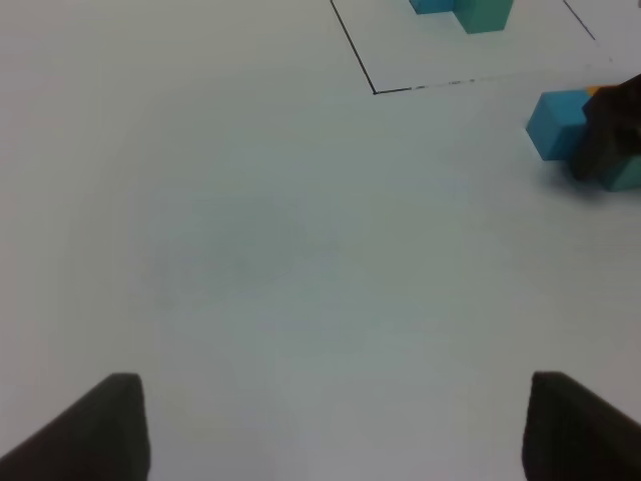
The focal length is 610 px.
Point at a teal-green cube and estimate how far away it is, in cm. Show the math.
Location: (479, 15)
Edges: (457, 17), (508, 17)
Apparent size = 508 − 457 = 51 px
Real size ≈ 4.8 cm
Distance = focal length × real size / apparent size = 610 × 4.8 / 51 = 57.4 cm
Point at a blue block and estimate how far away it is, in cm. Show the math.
Location: (557, 125)
Edges: (558, 92), (558, 159)
Apparent size = 159 − 92 = 67 px
Real size ≈ 5.2 cm
Distance = focal length × real size / apparent size = 610 × 5.2 / 67 = 47.3 cm
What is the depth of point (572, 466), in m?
0.096
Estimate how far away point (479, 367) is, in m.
0.374
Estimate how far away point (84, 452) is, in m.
0.101
